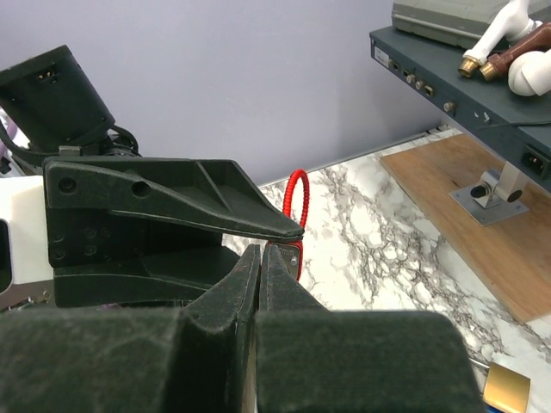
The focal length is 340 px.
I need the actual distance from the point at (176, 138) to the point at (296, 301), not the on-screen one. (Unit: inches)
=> ~27.6 inches.
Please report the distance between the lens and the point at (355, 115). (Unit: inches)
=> ~32.4 inches.
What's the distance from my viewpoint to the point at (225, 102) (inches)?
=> ~27.9 inches.
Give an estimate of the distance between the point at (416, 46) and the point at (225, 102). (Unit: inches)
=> ~15.0 inches.
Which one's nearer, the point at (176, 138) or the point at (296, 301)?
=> The point at (296, 301).
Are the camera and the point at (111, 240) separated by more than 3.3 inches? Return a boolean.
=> True
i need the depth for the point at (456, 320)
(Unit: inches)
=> ~20.1 inches.
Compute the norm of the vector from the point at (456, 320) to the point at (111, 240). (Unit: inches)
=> ~20.1 inches.
